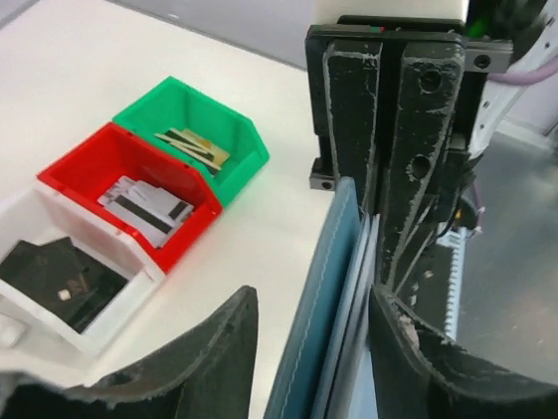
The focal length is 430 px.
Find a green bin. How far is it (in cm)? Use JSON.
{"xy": [175, 106], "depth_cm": 63.7}
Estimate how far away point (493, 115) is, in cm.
53.3
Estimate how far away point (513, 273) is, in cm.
66.3
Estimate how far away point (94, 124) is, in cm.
64.5
